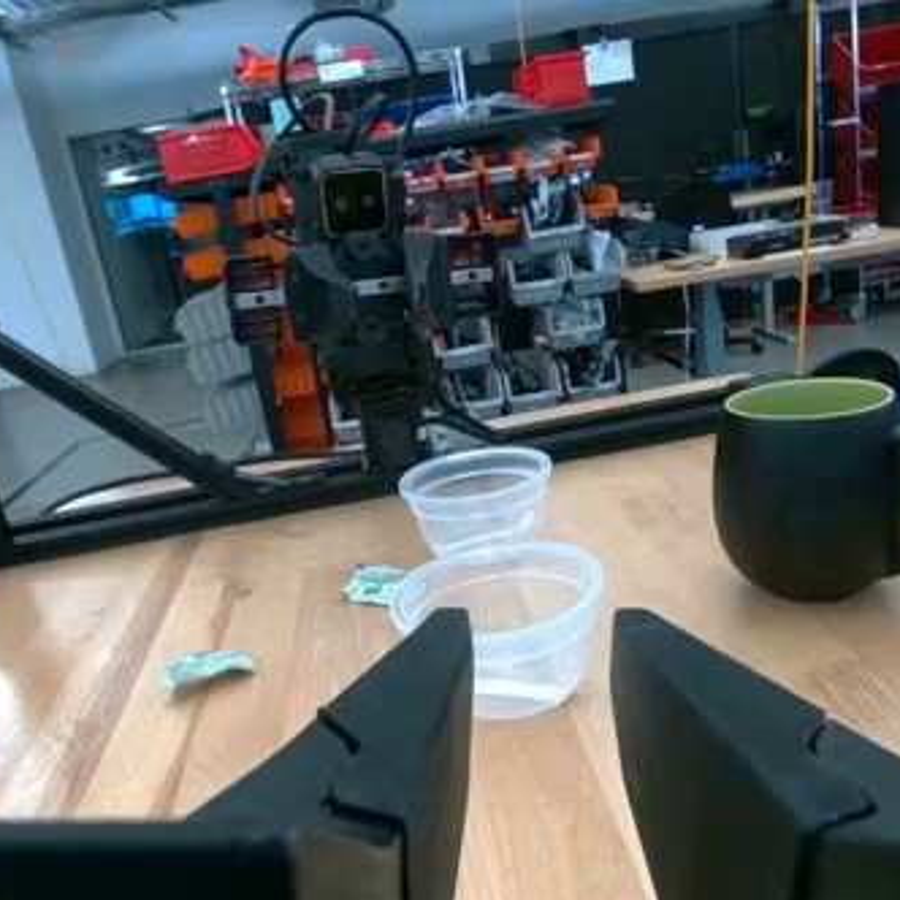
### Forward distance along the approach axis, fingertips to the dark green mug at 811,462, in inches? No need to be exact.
Roughly 12 inches

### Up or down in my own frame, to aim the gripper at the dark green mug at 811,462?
Down

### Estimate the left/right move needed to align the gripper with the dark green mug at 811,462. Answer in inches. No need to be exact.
6 inches to the right

